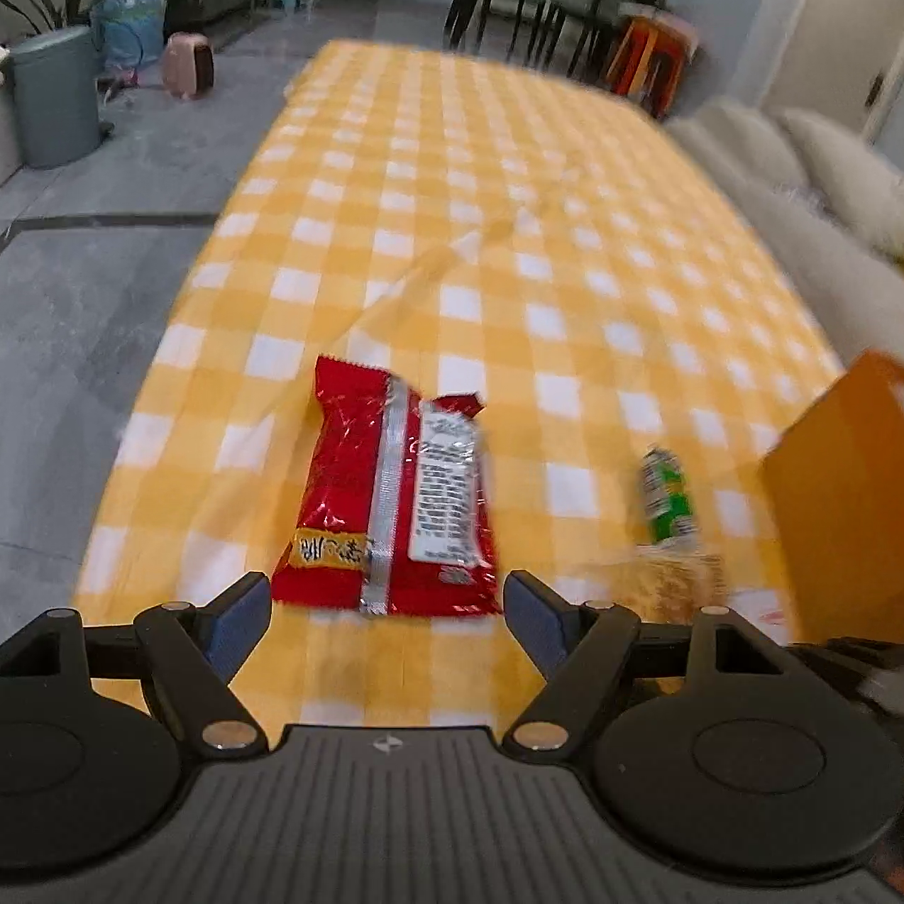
Operator: the grey bin vs the white label near (x=441, y=537), which is further away
Use a full sentence.
Robot: Of the grey bin and the white label near (x=441, y=537), the one sitting further away is the grey bin.
Operator: How much jaw opening does the red snack packet require? Use a full sentence.
Robot: The estimated width of the red snack packet is 0.076 metres.
Operator: Width of the white label near (x=441, y=537) please. Use a full sentence.
Robot: The real width of the white label near (x=441, y=537) is roughly 0.025 metres.
